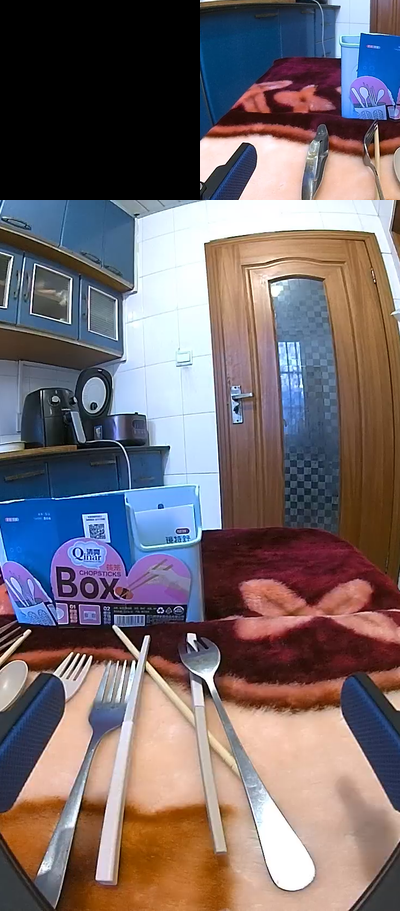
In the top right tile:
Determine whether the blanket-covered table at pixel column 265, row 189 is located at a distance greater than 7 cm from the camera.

Yes

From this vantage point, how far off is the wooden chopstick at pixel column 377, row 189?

14.8 cm

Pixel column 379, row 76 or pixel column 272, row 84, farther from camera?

Pixel column 272, row 84

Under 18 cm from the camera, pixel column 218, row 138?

No

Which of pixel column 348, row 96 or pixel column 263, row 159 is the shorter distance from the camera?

Pixel column 263, row 159

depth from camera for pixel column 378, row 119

25.1 cm

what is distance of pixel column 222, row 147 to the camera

22.6 cm

